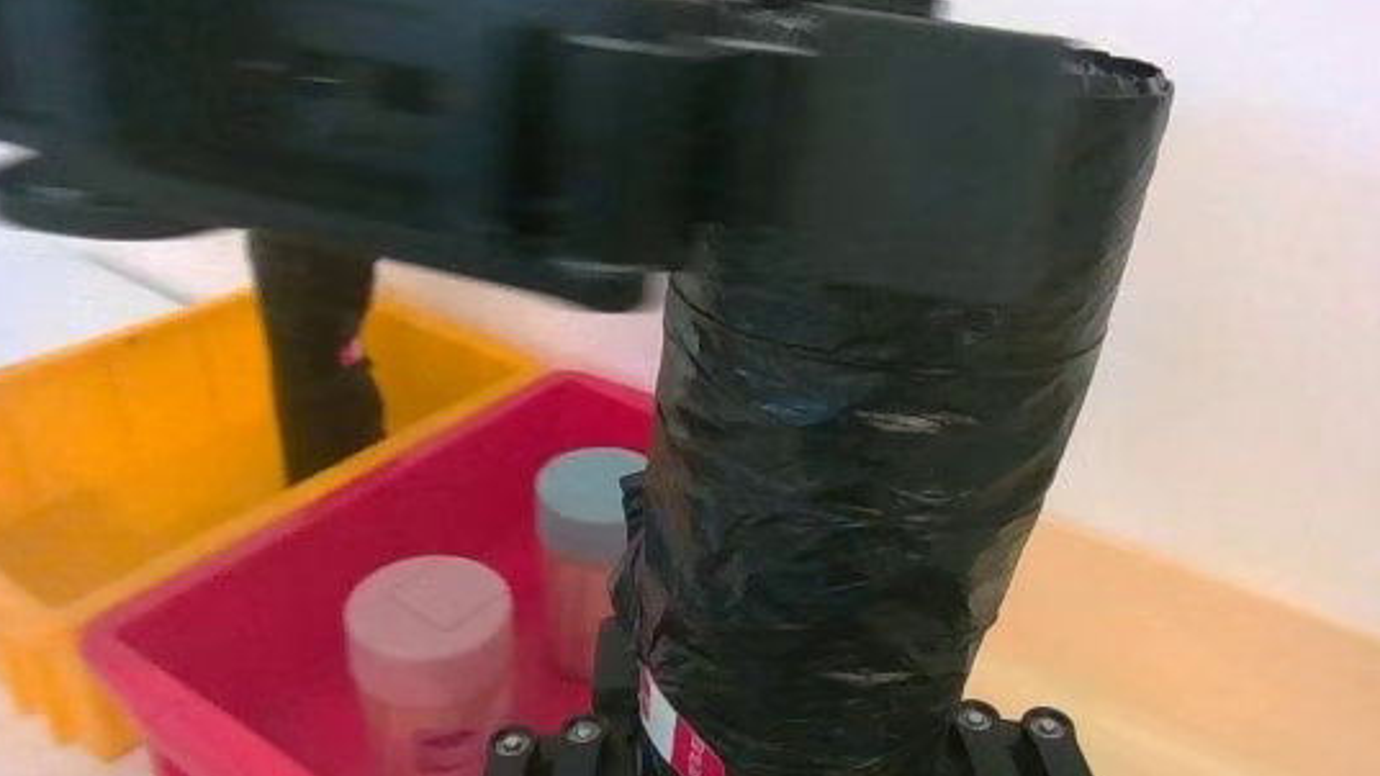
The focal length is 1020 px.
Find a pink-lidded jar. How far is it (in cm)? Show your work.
Position in the image: (430, 617)
Opposite edges: (363, 706), (507, 706)
Span in the image = 507 - 363 = 144 px
Physical span ≈ 4.3 cm
Distance = focal length · physical span / span in the image = 1020 · 4.3 / 144 = 30.5 cm
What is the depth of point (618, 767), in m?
0.143
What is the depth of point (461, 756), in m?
0.317
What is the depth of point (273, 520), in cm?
36.4
